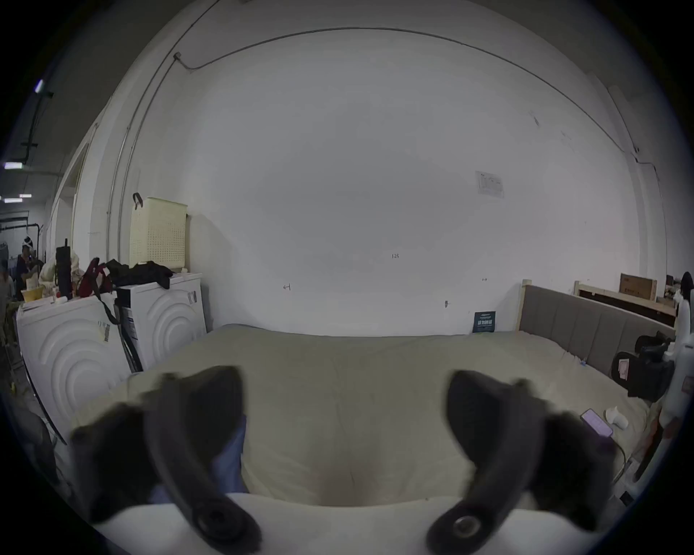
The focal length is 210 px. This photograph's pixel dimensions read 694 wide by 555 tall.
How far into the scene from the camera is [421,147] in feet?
3.476

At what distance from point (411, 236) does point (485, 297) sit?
2.098ft

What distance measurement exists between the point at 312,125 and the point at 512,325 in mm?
1935

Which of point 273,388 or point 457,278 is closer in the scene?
point 273,388

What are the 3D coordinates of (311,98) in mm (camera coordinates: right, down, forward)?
(-248, -1256, 1057)

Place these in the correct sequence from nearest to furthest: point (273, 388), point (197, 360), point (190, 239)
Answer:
point (273, 388)
point (197, 360)
point (190, 239)

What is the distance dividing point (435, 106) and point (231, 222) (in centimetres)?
162.1

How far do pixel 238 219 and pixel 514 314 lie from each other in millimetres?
1997

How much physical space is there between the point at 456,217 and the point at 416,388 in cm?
98.5

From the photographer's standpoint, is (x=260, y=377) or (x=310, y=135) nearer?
(x=260, y=377)

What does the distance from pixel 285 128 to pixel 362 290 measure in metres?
1.188

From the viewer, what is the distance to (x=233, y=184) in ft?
3.808

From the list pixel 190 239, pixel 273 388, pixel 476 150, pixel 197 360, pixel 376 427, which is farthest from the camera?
pixel 190 239

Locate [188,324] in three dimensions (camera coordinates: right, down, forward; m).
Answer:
(-0.956, 0.279, 0.976)

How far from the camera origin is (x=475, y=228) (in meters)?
1.093

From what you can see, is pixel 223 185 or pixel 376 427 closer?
pixel 376 427

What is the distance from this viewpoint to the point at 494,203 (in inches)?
41.80

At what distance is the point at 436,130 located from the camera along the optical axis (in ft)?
3.395

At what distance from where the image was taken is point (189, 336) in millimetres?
972

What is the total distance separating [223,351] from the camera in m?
0.821

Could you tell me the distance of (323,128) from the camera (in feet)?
3.558

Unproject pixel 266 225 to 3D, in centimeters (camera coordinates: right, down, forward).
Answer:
(-50.0, -32.6, 117.8)

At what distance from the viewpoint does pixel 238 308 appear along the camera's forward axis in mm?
1248
